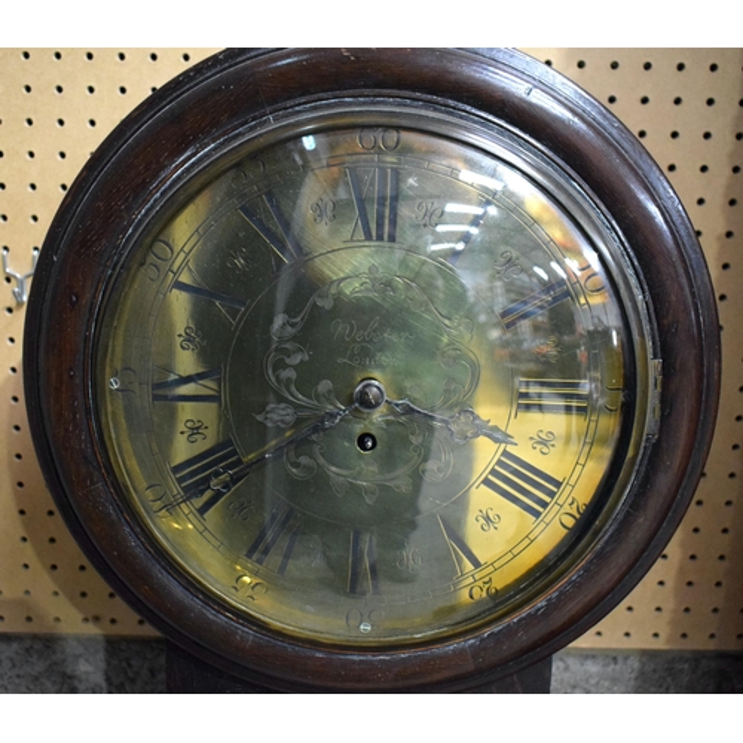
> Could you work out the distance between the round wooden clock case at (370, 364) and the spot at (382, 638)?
Around 7.0in.
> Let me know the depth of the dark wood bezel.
Around 25.0in.
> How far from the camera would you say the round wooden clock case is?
Around 25.8in.
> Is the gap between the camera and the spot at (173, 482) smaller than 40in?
Yep.
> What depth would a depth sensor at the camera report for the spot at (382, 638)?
Around 26.5in.
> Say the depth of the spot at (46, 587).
Around 34.4in.
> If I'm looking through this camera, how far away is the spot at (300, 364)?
Around 25.8in.
